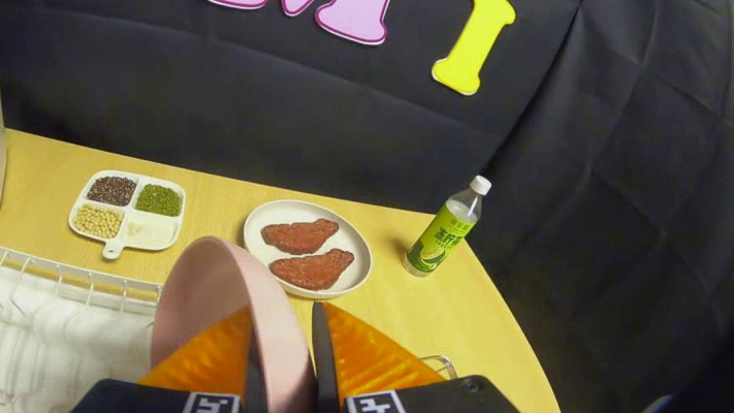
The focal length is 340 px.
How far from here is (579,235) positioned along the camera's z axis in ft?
2.657

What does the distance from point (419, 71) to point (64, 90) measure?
0.662 m

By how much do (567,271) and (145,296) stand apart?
0.976 m

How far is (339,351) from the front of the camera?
107 mm

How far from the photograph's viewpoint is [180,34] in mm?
382

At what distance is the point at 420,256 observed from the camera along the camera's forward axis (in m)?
0.538

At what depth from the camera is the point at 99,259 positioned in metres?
0.291

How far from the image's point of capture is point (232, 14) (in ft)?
1.308

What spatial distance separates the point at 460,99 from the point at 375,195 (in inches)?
13.10

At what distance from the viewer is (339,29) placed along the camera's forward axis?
492 millimetres

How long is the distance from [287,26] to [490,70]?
0.508 metres

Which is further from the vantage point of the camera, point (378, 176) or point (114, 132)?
point (378, 176)

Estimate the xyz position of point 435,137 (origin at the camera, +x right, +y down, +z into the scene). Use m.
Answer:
(0.166, -0.180, 0.777)

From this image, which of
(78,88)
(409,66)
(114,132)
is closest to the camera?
(78,88)

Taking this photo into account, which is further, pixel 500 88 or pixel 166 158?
pixel 500 88

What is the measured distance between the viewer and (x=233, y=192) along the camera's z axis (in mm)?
514

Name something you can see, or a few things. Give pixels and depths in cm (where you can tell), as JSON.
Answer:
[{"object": "green bottle", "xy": [446, 228], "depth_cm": 50.7}, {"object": "divided tray", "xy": [127, 210], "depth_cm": 35.3}, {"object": "white plate", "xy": [257, 227], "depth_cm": 46.4}, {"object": "wooden tabletop", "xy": [442, 307], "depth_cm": 52.1}, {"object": "pink plate", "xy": [219, 282]}]

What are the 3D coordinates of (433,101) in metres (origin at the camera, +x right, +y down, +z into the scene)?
(0.153, -0.255, 0.700)
